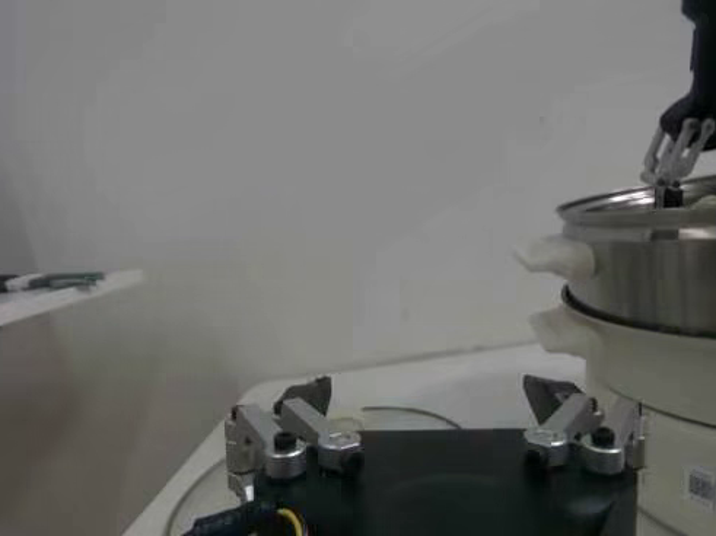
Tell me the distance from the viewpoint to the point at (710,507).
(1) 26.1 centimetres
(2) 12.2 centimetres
(1)

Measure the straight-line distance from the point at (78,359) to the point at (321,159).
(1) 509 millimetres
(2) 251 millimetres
(1)

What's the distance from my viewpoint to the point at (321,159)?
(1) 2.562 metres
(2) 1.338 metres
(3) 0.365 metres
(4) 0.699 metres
(4)

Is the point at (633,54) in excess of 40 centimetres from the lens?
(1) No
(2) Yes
(2)

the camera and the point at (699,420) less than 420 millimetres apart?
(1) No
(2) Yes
(2)

